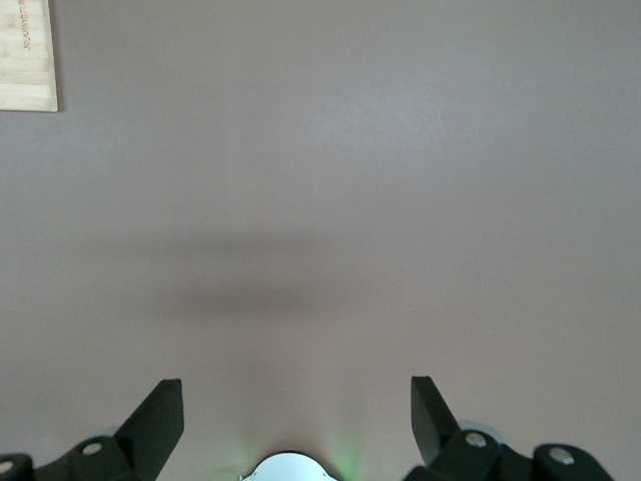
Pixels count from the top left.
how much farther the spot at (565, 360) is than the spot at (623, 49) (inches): 3.6
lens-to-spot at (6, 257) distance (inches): 25.5
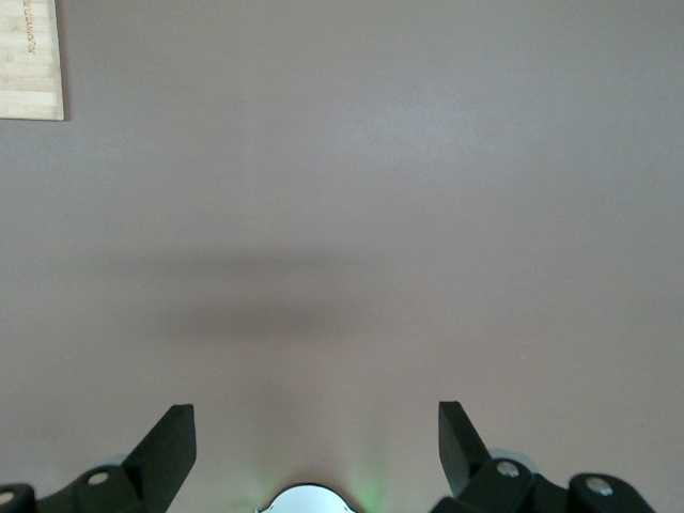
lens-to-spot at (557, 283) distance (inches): 24.8
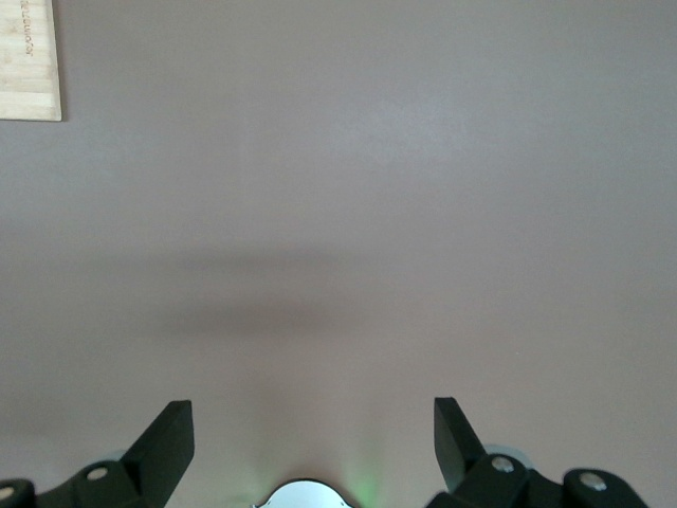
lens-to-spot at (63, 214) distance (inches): 24.8
